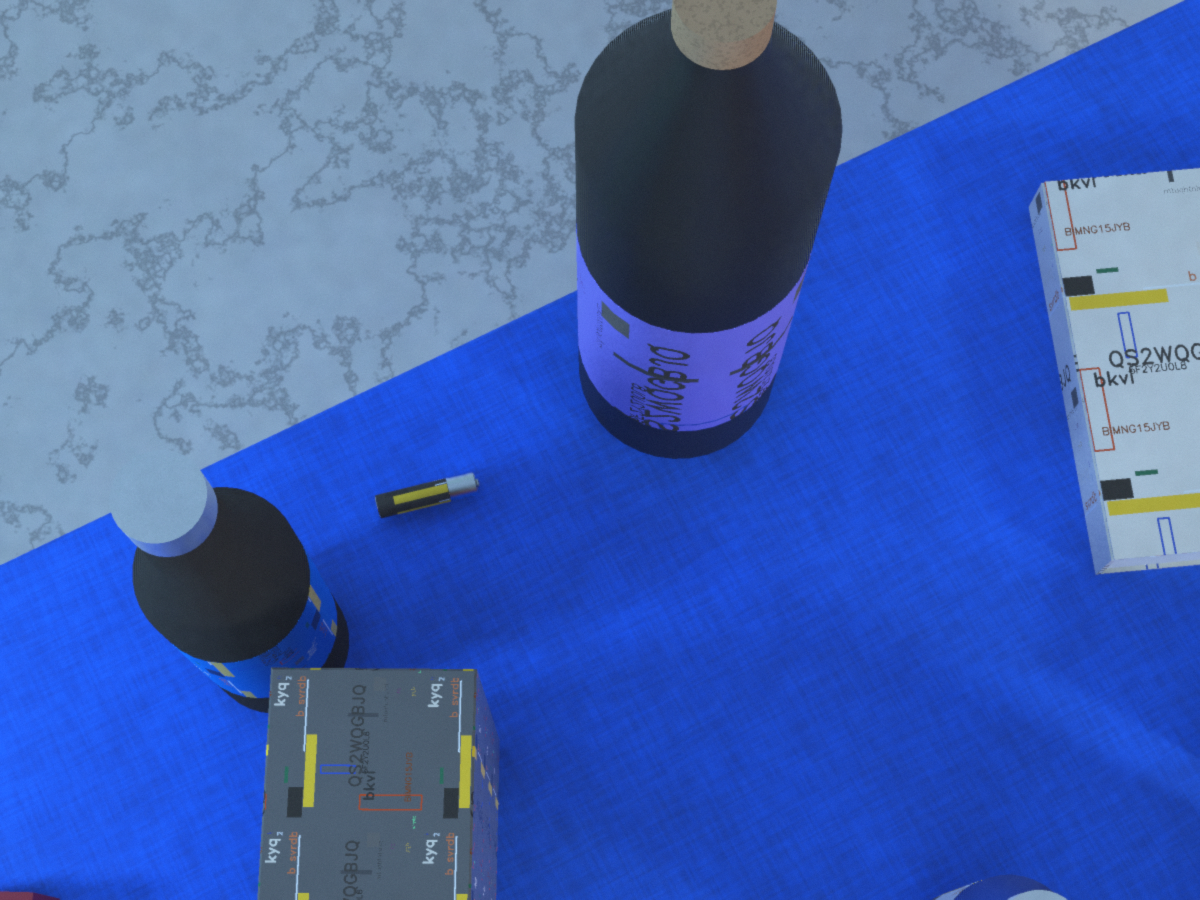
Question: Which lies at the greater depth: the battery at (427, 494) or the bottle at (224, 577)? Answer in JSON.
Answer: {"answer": "battery"}

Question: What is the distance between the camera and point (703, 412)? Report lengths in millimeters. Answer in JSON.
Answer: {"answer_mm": 753}

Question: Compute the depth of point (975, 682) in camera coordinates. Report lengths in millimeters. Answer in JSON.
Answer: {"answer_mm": 784}

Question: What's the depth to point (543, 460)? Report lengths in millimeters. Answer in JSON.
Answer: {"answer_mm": 812}

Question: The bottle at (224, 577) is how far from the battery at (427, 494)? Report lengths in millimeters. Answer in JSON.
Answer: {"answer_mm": 189}

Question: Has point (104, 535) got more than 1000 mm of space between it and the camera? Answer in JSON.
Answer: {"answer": false}

